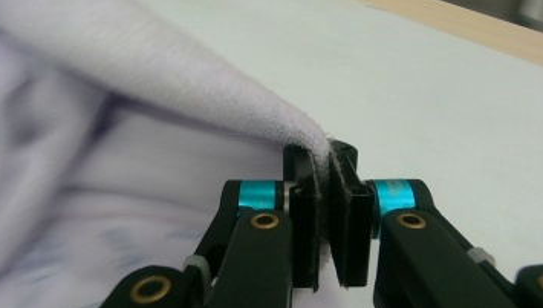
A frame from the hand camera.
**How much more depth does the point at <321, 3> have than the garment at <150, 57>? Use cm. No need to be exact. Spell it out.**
fifteen centimetres

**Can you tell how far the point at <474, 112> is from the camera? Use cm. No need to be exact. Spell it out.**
twenty centimetres

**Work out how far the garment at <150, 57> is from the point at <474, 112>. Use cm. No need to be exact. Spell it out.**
nineteen centimetres

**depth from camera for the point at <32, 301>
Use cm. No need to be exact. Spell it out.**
fourteen centimetres

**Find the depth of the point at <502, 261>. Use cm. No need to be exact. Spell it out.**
fifteen centimetres

